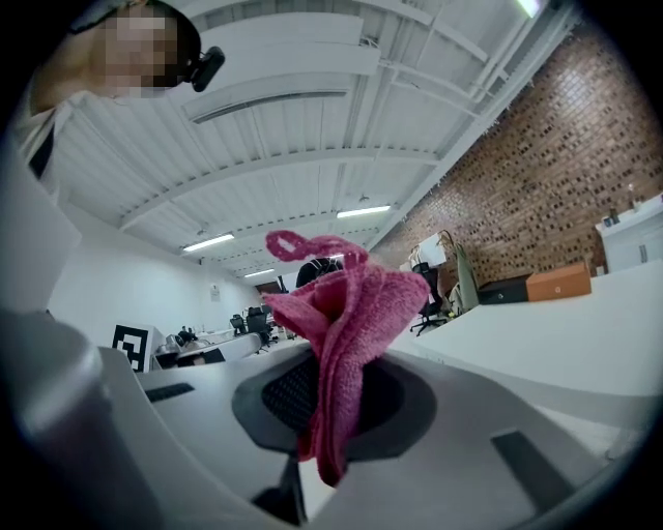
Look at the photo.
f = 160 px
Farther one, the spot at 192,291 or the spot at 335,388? the spot at 192,291
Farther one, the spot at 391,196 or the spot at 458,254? the spot at 391,196
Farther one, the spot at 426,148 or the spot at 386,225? the spot at 386,225
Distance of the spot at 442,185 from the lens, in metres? 2.31 m
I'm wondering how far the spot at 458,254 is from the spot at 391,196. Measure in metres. 2.15 m
